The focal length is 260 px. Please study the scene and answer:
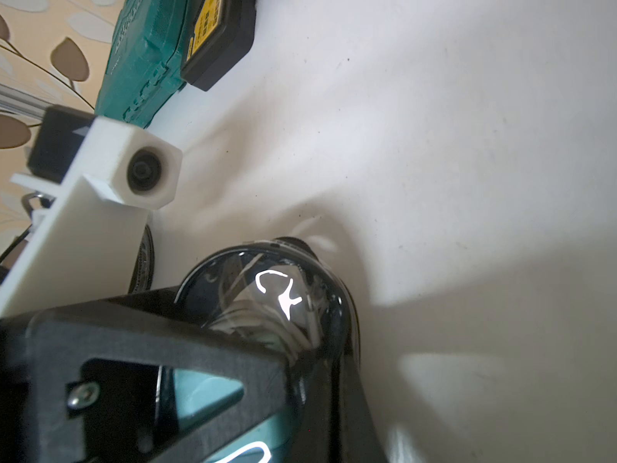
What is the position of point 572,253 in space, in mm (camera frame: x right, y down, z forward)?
(73, 6, 66)

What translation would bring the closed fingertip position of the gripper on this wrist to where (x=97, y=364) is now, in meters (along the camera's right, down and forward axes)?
(-0.082, -0.006, 0.002)

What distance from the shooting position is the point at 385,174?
0.109m

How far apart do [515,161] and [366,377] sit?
0.300 feet

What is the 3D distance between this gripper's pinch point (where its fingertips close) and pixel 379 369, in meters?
0.021

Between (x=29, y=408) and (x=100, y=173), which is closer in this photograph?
(x=29, y=408)

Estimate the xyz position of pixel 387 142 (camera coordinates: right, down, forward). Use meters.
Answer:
(0.035, -0.036, 0.111)

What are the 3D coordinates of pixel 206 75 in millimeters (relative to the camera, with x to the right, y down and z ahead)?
(-95, -138, 252)

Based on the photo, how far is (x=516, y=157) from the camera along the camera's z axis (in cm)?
7.7

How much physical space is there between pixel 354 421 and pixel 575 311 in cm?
6.5

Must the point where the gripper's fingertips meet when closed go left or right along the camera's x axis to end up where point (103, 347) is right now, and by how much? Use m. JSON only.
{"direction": "left", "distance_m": 0.077}

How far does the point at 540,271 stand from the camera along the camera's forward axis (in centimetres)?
7.0

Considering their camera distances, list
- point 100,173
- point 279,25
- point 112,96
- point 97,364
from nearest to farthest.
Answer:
point 97,364 → point 100,173 → point 279,25 → point 112,96

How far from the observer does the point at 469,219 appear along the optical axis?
0.084 metres

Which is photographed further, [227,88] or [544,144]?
[227,88]

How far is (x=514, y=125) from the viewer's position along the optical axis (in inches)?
3.09

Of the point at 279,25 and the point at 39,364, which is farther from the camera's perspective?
the point at 279,25

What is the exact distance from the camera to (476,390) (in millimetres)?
79

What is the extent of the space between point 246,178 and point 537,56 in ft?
0.532

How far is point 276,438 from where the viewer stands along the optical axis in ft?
0.313

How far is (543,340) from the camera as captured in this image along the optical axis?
69 mm

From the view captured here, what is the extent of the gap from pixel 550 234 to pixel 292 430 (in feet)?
0.341

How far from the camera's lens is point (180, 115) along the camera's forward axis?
0.327 m

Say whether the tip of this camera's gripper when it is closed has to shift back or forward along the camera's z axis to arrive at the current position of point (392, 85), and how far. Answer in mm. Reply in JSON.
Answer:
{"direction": "forward", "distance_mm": 18}

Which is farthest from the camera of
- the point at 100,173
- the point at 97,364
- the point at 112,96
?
the point at 112,96

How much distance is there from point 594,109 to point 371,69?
0.285 ft

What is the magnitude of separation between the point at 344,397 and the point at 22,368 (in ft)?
0.331
